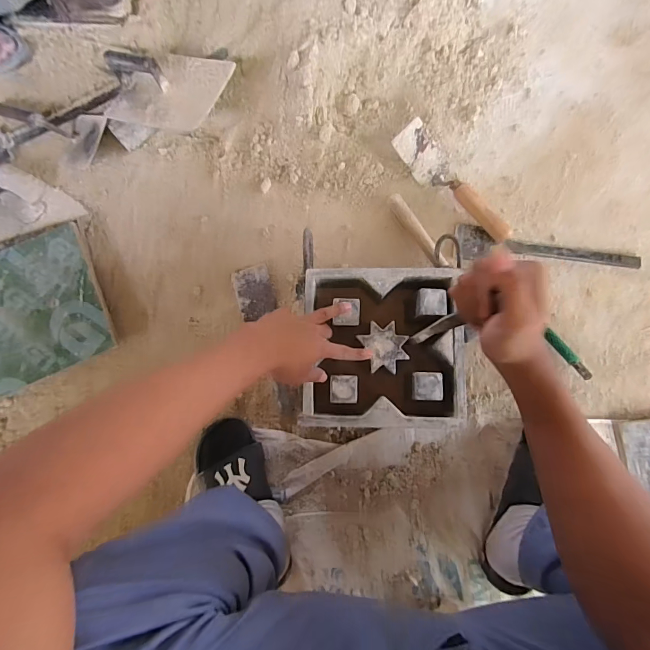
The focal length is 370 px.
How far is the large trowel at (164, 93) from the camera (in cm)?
66.1
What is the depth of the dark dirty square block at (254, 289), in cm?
68.5
